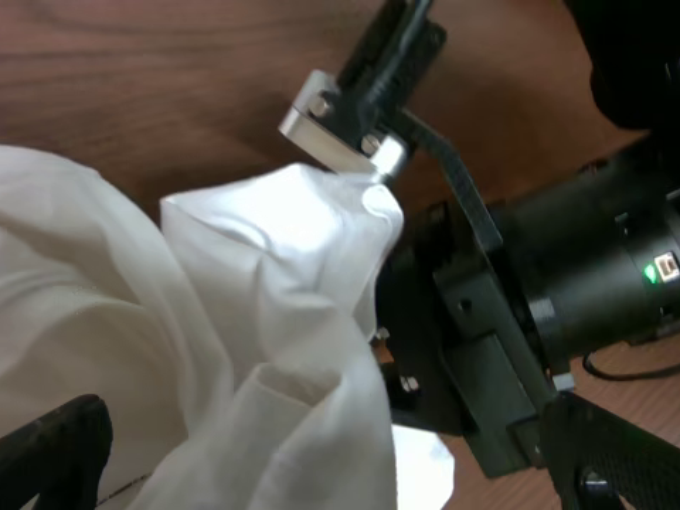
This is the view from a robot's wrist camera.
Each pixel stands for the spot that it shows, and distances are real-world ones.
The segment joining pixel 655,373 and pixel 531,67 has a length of 23.4 centimetres.
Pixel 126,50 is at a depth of 24.1 centimetres.
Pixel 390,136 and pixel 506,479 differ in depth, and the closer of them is pixel 390,136.
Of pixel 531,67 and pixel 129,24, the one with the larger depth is pixel 531,67.
